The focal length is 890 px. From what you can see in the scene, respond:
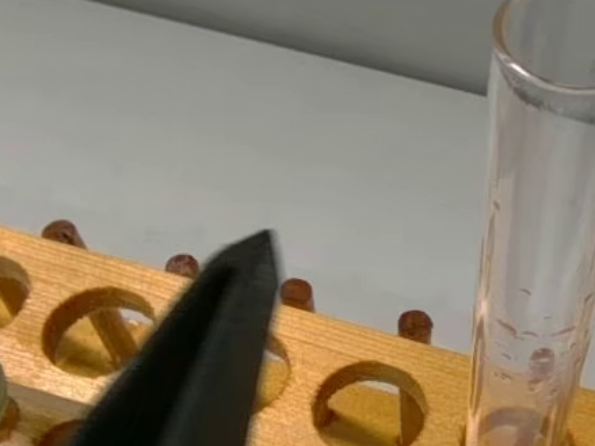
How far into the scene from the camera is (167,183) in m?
0.34

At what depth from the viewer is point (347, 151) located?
1.147 ft

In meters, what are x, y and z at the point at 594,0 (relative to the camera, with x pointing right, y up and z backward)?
(0.030, 0.023, -0.088)

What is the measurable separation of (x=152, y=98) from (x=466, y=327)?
0.17 metres

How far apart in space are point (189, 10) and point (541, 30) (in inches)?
13.21

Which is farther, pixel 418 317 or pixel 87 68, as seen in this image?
pixel 87 68

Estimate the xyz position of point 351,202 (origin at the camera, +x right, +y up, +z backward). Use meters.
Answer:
(0.021, 0.007, -0.330)

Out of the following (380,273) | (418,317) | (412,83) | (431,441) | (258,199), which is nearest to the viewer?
(431,441)

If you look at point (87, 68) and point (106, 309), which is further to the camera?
point (87, 68)

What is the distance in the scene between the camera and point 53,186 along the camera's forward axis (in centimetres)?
34.7

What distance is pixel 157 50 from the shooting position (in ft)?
1.31

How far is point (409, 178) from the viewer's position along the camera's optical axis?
0.34 metres

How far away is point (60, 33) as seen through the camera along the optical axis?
41.1 centimetres

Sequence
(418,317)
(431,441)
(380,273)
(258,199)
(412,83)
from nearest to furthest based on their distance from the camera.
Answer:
1. (431,441)
2. (418,317)
3. (380,273)
4. (258,199)
5. (412,83)

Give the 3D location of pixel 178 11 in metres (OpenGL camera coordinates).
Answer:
(-0.050, 0.093, -0.415)

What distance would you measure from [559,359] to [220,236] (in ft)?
0.69

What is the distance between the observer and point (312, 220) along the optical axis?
326mm

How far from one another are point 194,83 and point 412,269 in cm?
13.2

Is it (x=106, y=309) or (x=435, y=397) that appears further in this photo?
(x=106, y=309)

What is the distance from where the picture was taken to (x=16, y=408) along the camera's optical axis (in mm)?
264

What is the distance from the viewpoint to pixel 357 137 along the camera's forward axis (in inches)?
13.94

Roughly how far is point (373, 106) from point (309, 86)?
2.9 cm

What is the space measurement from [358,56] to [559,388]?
0.27 m
